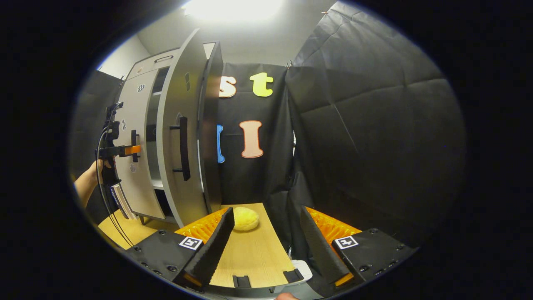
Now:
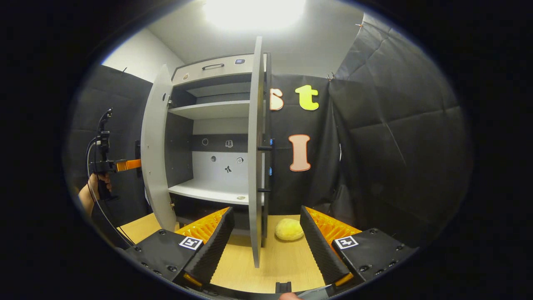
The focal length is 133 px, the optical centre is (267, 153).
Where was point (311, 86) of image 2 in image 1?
[267, 74]
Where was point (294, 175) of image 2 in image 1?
[246, 162]
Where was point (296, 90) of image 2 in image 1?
[251, 77]
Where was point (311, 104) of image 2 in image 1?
[265, 91]
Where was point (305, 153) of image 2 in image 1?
[256, 139]
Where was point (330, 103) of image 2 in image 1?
[285, 90]
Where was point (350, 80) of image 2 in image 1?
[304, 66]
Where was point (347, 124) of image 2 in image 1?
[298, 108]
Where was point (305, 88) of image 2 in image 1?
[260, 76]
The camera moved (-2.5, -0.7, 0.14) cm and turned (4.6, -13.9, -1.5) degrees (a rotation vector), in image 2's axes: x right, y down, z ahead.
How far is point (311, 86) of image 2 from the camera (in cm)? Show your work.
Match in image 1: (267, 74)
Lens distortion: too large to triangulate
Depth ~ 19.2 cm
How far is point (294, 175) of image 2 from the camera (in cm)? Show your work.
Match in image 1: (246, 162)
Lens distortion: small
Without the rotation = (246, 162) rotated by (-4.6, 13.9, 1.5) degrees = (278, 173)
Shift in x = 278 - 294 = -16 px
Pixels from centre = 278 - 267 = 11 px
Depth = (focal length * move right - pixels from centre * move ahead) / shift = (133 * (-2.5) - 11 * 0.14) / (-16) = (-332.5 - 1.54) / (-16) = -334.04 / (-16) = 20.9 cm
